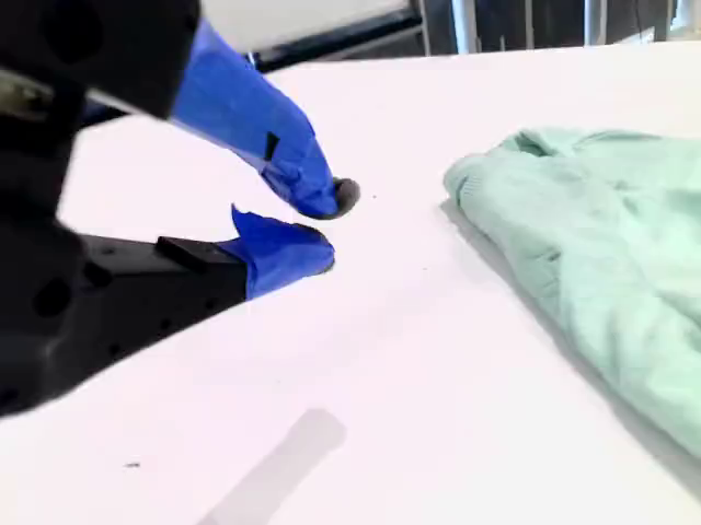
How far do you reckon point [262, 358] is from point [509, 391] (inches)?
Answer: roughly 3.4 in
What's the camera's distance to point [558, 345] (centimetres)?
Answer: roughly 13.8 cm
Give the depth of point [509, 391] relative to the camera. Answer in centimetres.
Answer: roughly 12.7 cm
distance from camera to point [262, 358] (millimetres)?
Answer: roughly 166 mm
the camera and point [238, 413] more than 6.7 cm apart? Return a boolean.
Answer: true
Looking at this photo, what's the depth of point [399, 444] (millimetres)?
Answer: roughly 120 mm
